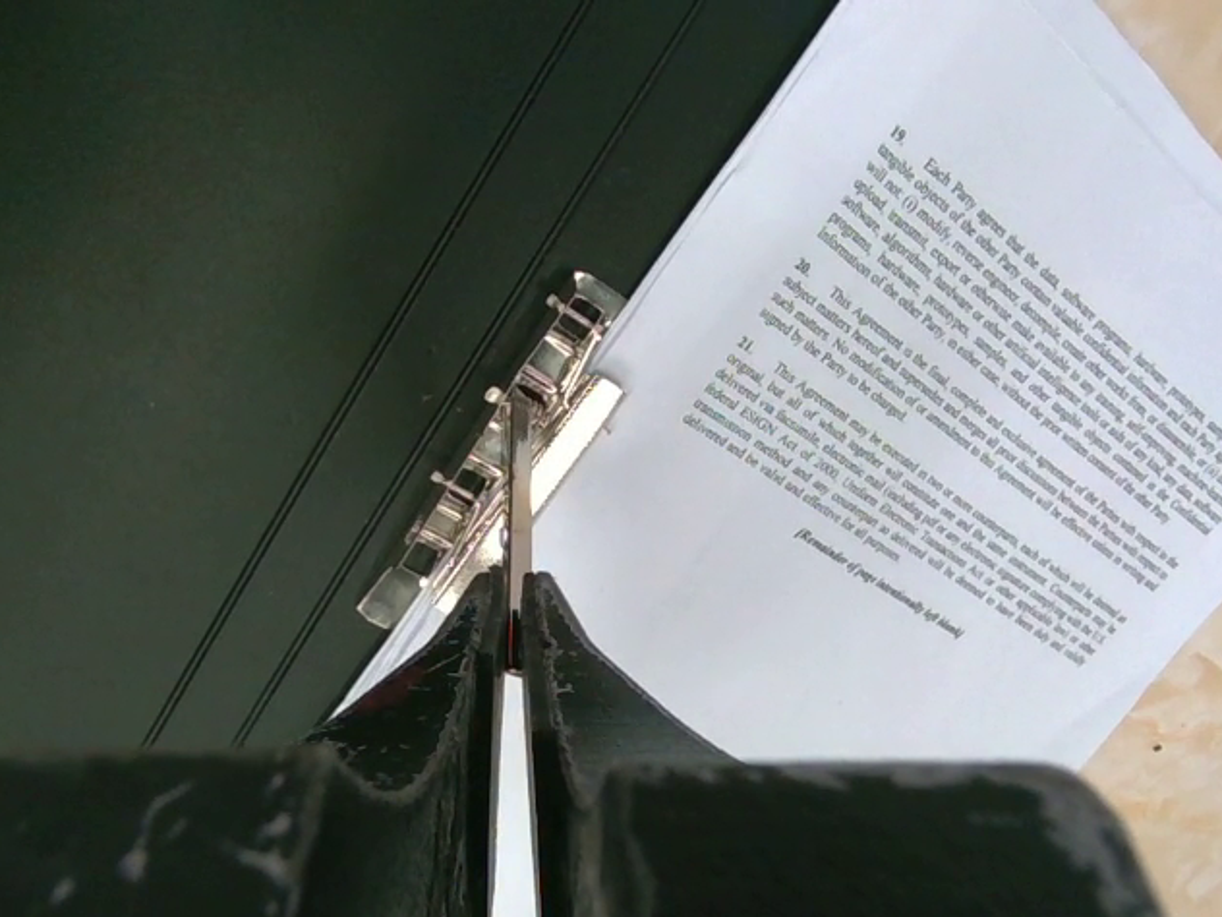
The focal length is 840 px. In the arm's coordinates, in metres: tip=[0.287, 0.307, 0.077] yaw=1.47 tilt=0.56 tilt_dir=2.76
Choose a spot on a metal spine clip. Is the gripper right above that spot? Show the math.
Metal spine clip: at (453, 542)
Going straight down, the gripper lands at: (477, 480)
Offset right in the picture ≈ -0.006 m
Offset up in the picture ≈ -0.016 m
Picture right, in the arm's axes = (cos(yaw), sin(yaw)) = (cos(1.47), sin(1.47)) = (0.101, 0.995)
Picture up, in the arm's axes = (-sin(yaw), cos(yaw)) = (-0.995, 0.101)
Move = offset right × picture right + offset up × picture up = -0.006 × (0.101, 0.995) + (-0.016) × (-0.995, 0.101) = (0.015, -0.008) m
Target = tip + move = (0.287, 0.307) + (0.015, -0.008) = (0.302, 0.299) m
Length of the move = √(0.015² + (-0.008)²) = 0.017 m
Lined up (within 0.02 m)? 0.017 < 0.02, so yes
